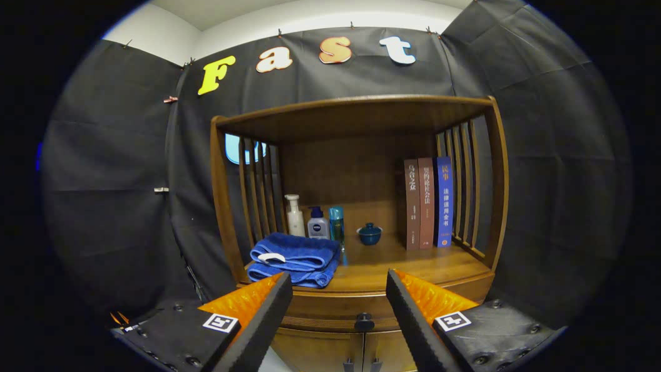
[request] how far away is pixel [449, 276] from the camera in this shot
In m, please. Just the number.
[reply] 0.316
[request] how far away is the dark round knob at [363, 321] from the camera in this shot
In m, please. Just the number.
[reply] 0.285
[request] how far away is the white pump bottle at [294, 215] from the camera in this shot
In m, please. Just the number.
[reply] 0.570
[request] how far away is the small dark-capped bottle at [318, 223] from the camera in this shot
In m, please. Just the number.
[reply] 0.579
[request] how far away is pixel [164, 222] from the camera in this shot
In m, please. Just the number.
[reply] 0.911
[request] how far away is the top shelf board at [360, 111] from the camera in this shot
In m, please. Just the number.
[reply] 0.361
